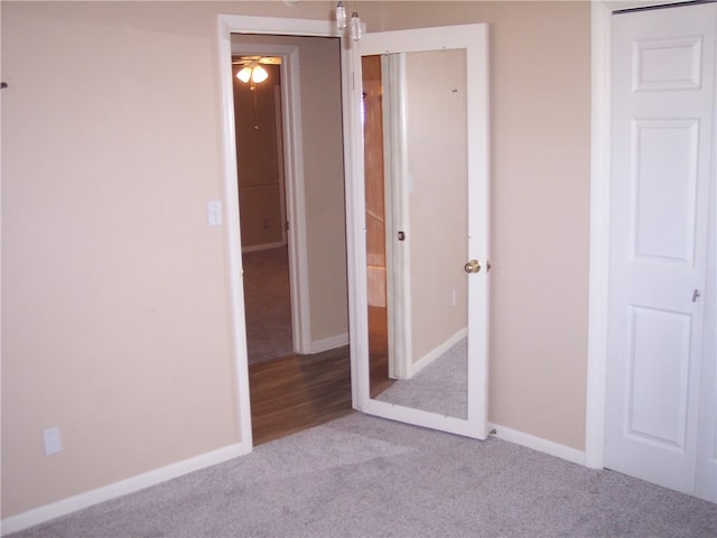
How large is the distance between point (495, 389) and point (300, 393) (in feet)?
4.07

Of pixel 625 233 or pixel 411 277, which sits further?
pixel 411 277

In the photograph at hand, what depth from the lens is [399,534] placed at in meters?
2.92

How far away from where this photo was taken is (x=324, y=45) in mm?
5027

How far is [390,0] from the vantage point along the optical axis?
12.7 feet

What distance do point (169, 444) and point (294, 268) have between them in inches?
76.4

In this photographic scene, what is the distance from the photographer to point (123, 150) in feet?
10.2

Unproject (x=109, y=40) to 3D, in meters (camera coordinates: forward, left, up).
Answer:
(3.04, 1.00, 0.91)

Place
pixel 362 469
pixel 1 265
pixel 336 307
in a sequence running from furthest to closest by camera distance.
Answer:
pixel 336 307, pixel 362 469, pixel 1 265

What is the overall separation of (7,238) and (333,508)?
5.46ft

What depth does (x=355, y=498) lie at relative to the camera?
3.21 m

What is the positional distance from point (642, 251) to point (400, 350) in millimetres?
1369

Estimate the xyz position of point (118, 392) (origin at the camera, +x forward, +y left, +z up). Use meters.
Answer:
(3.23, 1.02, -0.53)

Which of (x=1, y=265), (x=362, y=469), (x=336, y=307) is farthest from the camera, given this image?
(x=336, y=307)

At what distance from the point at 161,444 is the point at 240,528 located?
24.3 inches

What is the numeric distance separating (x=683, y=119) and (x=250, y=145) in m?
6.66

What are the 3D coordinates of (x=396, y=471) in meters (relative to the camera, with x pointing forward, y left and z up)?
(3.43, -0.17, -0.91)

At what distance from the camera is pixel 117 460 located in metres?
3.27

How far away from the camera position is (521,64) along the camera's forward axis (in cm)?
339

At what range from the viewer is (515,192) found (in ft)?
11.5

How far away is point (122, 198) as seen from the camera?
3.14 meters

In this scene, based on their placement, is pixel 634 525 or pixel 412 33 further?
pixel 412 33

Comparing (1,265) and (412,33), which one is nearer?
(1,265)
